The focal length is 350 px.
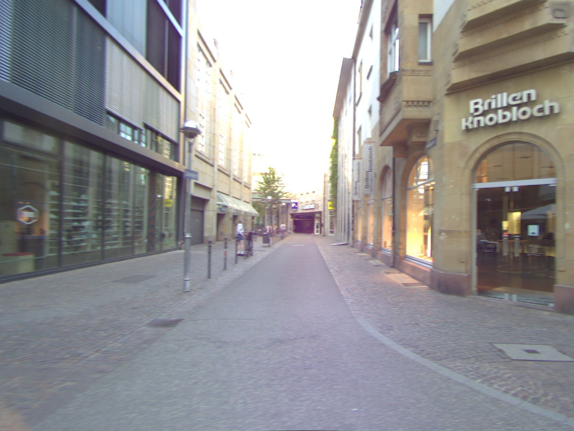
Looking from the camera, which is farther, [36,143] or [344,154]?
[344,154]

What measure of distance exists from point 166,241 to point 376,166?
446 inches

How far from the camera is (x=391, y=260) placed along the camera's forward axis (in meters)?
11.8

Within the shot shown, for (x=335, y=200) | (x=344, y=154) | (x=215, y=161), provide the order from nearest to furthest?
1. (x=215, y=161)
2. (x=344, y=154)
3. (x=335, y=200)

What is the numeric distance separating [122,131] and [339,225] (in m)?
21.7

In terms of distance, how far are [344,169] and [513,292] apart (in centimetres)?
2196

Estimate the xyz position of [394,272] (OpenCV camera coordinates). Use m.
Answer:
(3.19, 1.63, 10.30)

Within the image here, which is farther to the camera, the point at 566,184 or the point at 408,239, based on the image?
the point at 408,239

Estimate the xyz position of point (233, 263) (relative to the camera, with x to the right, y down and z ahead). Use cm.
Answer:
(-198, 170, 1323)

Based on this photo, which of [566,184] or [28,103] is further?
[28,103]

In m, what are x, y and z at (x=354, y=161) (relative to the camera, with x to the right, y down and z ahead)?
(3.82, -2.92, 19.71)

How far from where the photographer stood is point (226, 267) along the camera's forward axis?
12.0 meters

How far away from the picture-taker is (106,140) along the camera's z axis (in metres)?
11.7

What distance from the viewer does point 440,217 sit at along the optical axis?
7594 millimetres

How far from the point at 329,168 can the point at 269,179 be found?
1009cm

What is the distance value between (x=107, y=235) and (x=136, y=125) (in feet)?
15.8

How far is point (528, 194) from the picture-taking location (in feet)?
60.9

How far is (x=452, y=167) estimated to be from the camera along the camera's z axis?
733 cm

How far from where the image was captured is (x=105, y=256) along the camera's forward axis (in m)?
12.6

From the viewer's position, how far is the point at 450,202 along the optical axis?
7.33 m

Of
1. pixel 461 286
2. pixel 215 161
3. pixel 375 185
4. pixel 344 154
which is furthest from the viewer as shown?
pixel 344 154

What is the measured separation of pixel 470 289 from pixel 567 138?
3.31 metres

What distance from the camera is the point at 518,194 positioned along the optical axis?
70.0ft
